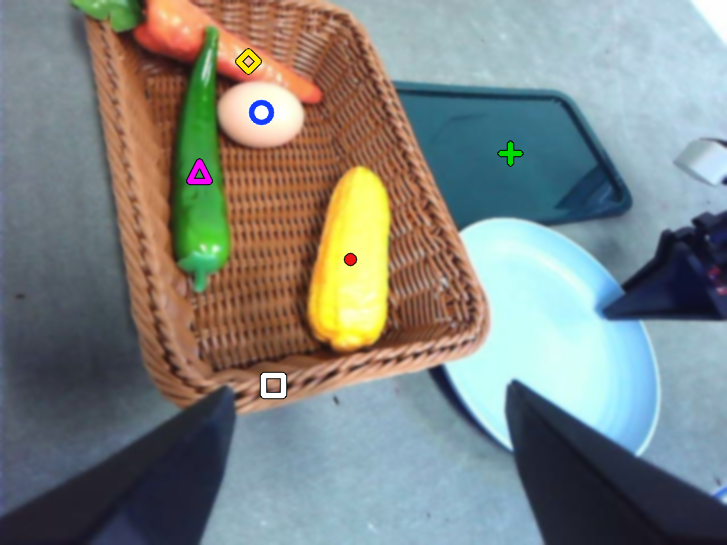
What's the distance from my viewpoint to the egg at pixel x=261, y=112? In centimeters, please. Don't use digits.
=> thirty-five centimetres
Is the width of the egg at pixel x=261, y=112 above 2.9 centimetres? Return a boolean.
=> true
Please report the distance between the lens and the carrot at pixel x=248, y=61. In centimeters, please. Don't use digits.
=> thirty-seven centimetres
